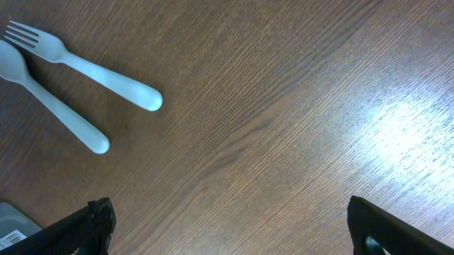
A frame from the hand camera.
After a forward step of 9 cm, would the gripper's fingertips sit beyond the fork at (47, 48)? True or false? False.
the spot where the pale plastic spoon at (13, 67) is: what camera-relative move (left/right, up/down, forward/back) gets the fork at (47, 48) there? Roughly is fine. 4 cm left, 2 cm down, 0 cm forward.
